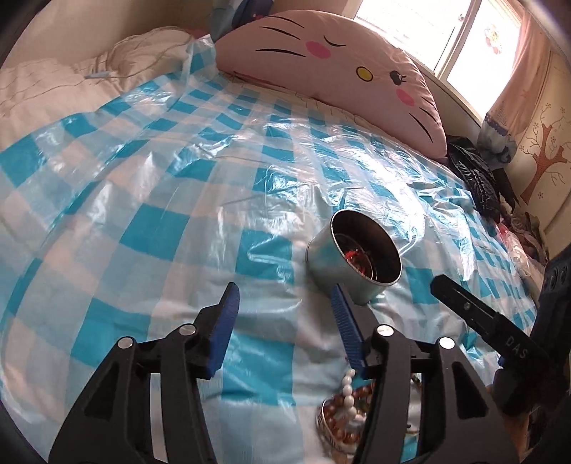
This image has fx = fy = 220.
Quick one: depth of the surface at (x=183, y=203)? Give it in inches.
8.4 inches
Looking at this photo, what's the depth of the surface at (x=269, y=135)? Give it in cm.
42.4 centimeters
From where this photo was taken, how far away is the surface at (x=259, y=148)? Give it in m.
0.351 meters
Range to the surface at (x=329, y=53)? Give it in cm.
59.9 centimeters
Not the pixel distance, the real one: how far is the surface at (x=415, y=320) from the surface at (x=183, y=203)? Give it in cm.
30.1 centimeters
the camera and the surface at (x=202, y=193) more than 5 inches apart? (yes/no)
Yes
